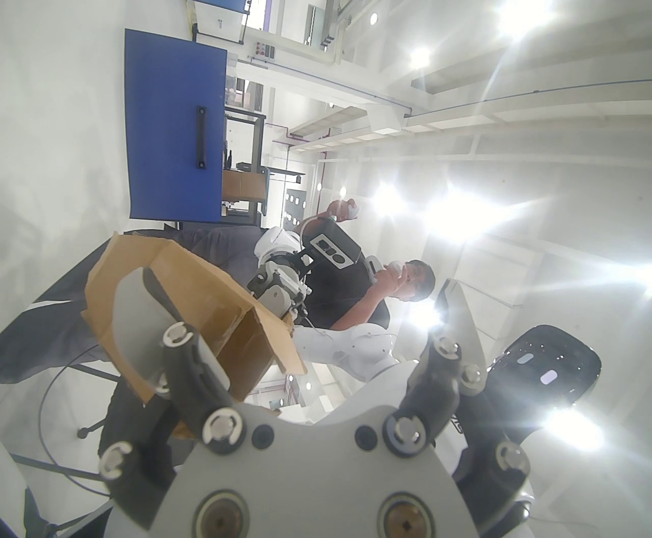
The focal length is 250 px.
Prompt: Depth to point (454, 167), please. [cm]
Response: 511.3

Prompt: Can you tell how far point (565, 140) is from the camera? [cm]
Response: 339.3

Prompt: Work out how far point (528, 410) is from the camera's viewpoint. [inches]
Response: 17.3

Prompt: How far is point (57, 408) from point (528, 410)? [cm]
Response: 193.0

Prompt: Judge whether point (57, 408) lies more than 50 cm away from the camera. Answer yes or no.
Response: Yes

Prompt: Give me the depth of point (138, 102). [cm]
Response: 47.1

